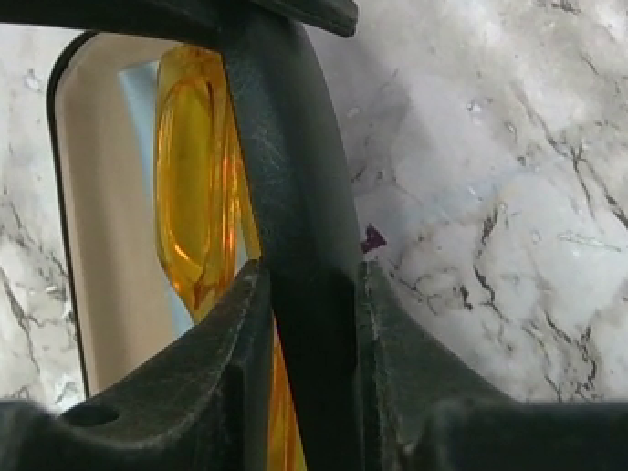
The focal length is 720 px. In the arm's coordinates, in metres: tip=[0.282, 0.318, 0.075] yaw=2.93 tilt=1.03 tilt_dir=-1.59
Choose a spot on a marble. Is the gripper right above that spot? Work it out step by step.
Marble: at (599, 205)
Spot straight below the gripper: (324, 277)
Error right in the picture ≈ 0.054 m
Error up in the picture ≈ 0.018 m
Picture right, in the arm's axes = (cos(yaw), sin(yaw)) = (cos(2.93), sin(2.93)) = (-0.978, 0.210)
Picture up, in the arm's axes = (-sin(yaw), cos(yaw)) = (-0.210, -0.978)
Move = error right × picture right + error up × picture up = 0.054 × (-0.978, 0.210) + 0.018 × (-0.210, -0.978) = (-0.057, -0.006) m
New position = tip + move = (0.282, 0.318) + (-0.057, -0.006) = (0.225, 0.312) m
Distance to move = √((-0.057)² + (-0.006)²) = 0.057 m
Lined up (within 0.02 m)? 0.057 ≥ 0.02, so no
